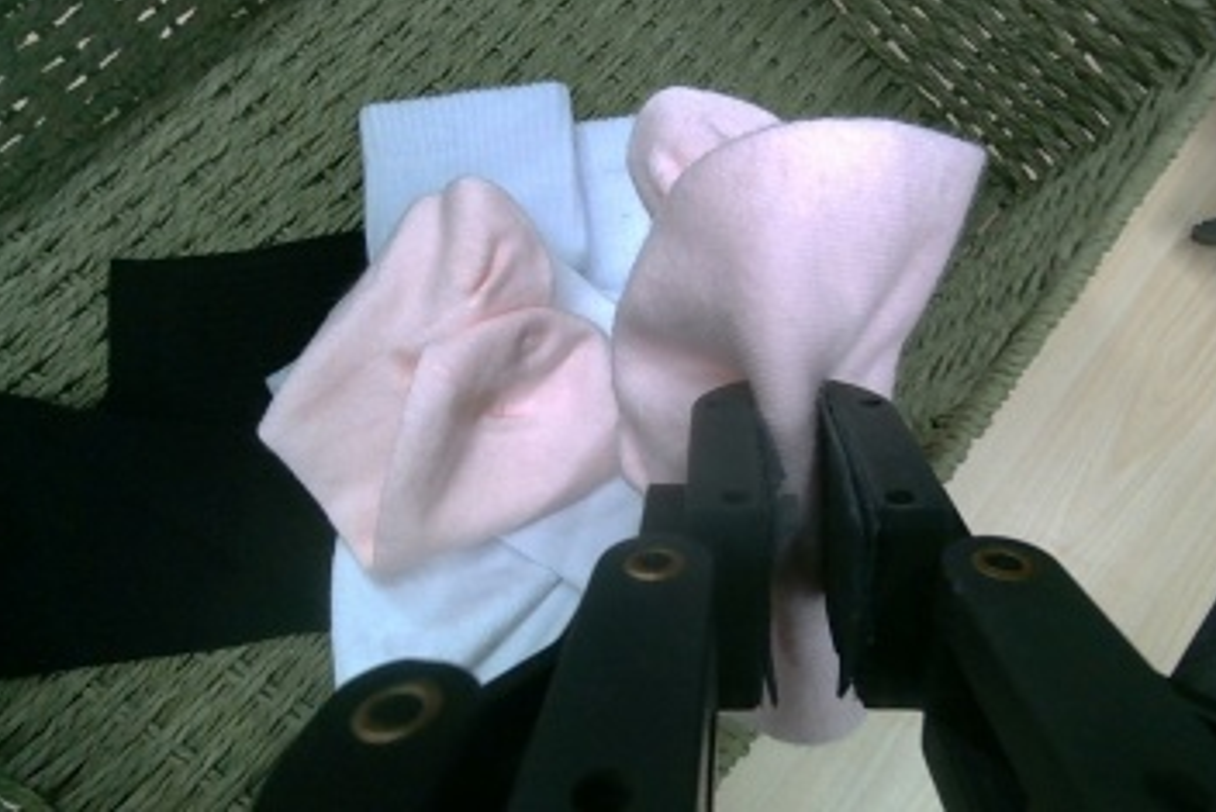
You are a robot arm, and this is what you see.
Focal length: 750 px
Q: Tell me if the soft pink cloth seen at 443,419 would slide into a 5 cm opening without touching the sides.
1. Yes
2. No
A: 2.
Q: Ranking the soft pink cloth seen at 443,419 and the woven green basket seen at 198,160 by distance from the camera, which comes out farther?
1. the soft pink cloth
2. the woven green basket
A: 2.
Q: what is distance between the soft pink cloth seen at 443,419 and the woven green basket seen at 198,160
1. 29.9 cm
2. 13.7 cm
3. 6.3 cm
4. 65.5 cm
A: 2.
